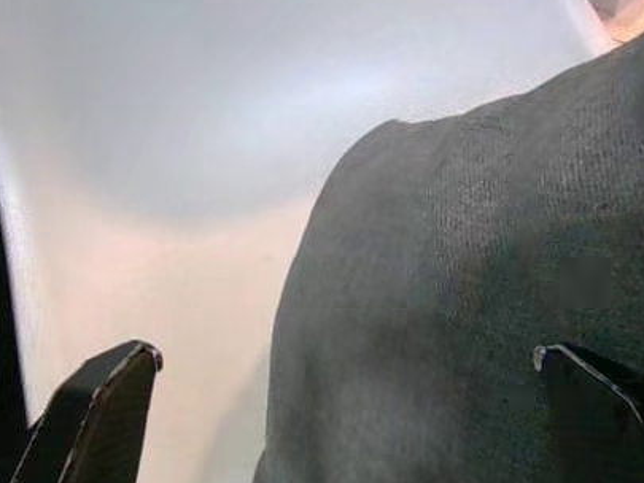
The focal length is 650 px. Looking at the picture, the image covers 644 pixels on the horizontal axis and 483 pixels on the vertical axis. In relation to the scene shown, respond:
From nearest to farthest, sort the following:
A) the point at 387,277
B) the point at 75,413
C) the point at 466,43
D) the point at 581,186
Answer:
the point at 75,413
the point at 581,186
the point at 387,277
the point at 466,43

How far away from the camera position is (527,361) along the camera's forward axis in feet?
0.387

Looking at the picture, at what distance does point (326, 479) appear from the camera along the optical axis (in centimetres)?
17.8

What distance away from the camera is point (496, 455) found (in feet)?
0.393

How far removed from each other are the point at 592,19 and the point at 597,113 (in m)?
0.426

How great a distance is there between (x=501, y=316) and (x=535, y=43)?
16.51 inches

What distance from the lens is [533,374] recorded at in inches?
4.58

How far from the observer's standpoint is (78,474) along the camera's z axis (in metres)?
0.074

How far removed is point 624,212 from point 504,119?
0.160ft

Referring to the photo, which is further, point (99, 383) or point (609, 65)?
point (609, 65)

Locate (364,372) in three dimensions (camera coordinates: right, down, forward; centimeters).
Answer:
(1.1, 3.3, 16.3)

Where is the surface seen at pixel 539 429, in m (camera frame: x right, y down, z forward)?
(0.038, 0.033, 0.113)

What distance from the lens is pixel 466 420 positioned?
12.8 centimetres

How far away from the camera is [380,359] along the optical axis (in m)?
0.158

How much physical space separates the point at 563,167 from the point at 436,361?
0.047 metres

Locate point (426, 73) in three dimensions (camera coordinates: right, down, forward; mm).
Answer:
(77, -123, 489)

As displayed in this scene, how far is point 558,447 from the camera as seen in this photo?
0.104 meters

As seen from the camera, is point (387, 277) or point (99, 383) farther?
point (387, 277)

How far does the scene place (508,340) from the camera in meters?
0.123

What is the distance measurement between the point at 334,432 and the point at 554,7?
1.369 ft

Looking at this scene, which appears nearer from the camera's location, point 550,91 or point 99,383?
point 99,383

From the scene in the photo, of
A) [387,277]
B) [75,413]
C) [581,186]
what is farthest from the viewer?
[387,277]
